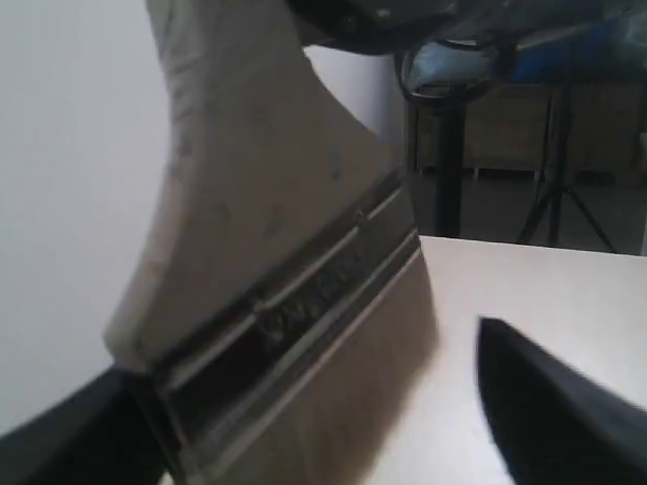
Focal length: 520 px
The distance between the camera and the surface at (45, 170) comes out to 41.4 cm.
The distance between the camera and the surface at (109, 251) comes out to 48.8 cm.
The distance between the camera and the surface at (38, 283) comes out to 42.3 cm.
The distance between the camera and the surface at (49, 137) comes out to 41.2 cm.
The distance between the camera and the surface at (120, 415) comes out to 8.8 cm.
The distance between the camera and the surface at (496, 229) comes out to 322.4 cm.
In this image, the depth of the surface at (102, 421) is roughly 8.1 cm.
